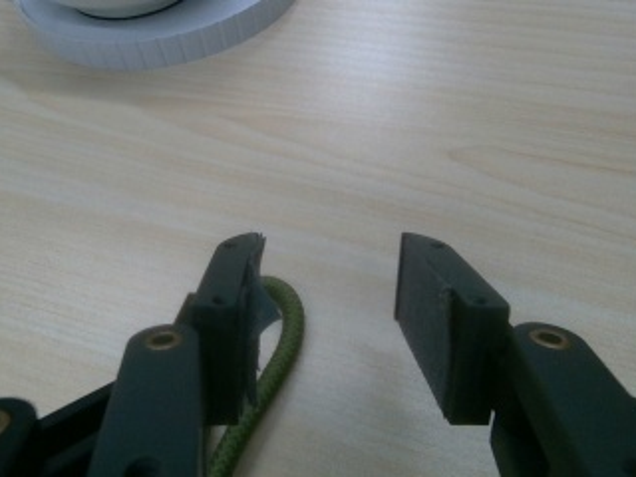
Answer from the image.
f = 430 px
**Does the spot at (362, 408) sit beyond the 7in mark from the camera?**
no

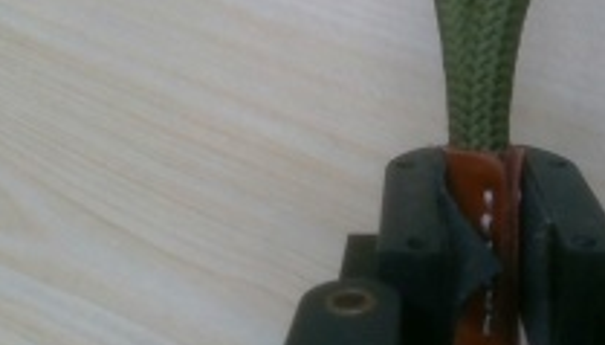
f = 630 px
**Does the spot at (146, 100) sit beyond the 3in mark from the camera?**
yes

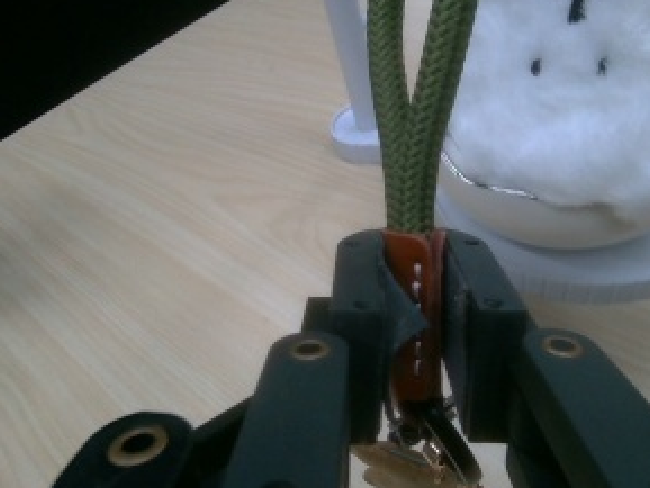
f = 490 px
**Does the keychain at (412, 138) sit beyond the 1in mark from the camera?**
yes

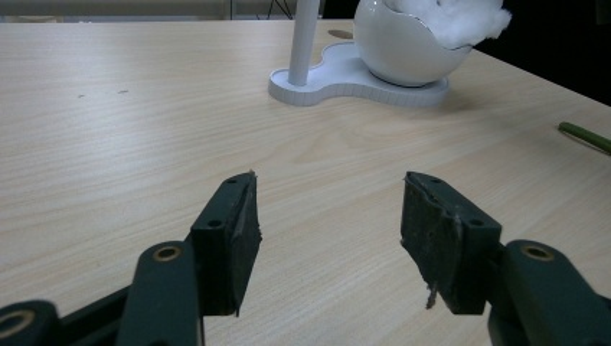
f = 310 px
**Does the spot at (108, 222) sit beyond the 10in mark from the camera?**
no

